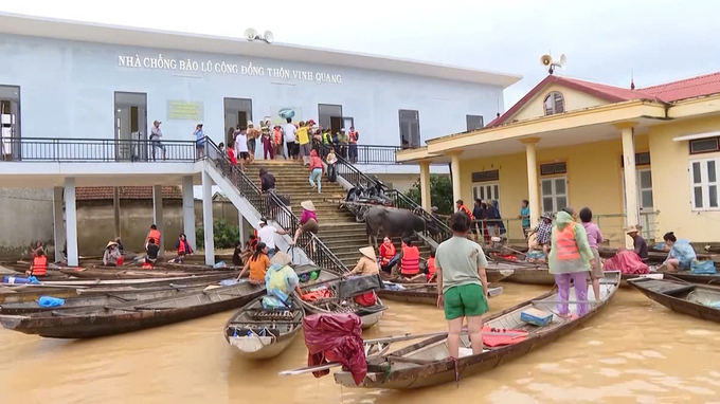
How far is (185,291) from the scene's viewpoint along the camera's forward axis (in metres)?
12.1

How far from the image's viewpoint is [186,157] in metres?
21.8

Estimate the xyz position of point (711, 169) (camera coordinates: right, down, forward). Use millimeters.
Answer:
(8484, -781, 14414)

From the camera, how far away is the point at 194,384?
7.14 meters

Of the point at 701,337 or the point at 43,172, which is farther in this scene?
the point at 43,172

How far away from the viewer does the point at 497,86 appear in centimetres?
2930

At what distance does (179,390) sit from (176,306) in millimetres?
4303

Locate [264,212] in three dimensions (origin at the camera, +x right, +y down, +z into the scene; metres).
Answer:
(-2.59, 0.27, 16.12)

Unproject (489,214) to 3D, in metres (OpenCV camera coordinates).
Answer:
(4.04, 0.38, 18.59)

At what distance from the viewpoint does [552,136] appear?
1661 cm

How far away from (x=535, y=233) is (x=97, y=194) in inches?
799

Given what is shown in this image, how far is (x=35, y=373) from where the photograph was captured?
313 inches

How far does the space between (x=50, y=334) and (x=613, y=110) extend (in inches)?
496

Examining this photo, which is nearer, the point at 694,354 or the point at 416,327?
the point at 694,354

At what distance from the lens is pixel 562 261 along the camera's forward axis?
8.56 m

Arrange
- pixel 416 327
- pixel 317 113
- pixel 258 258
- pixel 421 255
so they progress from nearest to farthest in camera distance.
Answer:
pixel 416 327 → pixel 258 258 → pixel 421 255 → pixel 317 113

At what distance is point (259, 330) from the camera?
294 inches

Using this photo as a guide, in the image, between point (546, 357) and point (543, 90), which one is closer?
point (546, 357)

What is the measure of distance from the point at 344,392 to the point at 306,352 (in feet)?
6.60

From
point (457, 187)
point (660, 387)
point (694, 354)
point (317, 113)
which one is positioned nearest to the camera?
point (660, 387)

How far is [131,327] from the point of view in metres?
9.95

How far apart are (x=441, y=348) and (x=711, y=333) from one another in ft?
13.9

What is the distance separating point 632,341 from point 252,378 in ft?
17.0
